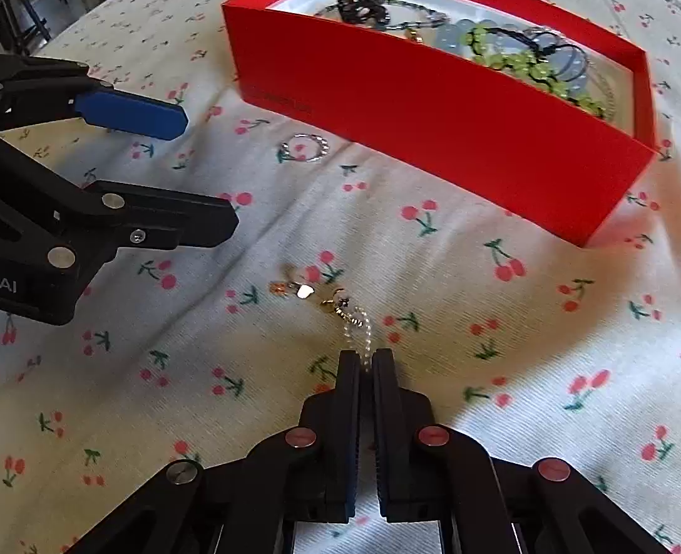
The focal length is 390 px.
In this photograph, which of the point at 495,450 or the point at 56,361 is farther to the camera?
the point at 56,361

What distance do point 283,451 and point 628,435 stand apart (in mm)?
111

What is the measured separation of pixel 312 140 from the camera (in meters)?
0.162

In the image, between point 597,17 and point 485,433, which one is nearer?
point 485,433

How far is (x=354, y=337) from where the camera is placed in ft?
0.409

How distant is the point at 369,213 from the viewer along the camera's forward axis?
0.472 feet

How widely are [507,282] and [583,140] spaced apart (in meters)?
0.056

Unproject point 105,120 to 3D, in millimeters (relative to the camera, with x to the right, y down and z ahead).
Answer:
(-111, -71, 145)

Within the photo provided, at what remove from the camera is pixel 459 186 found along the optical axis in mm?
146

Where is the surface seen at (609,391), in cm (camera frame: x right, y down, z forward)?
(8.4, 3.7, 9.7)

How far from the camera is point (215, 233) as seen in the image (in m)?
0.132

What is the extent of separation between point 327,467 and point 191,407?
0.061 m

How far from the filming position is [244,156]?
0.532ft

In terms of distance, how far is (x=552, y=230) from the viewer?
135mm

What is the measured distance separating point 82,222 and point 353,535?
0.109 meters

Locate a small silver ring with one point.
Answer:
[305,148]

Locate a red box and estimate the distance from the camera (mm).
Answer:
(427,104), 124 mm

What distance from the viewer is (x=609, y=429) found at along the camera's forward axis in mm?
97

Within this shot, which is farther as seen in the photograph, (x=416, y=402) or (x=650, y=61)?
(x=650, y=61)
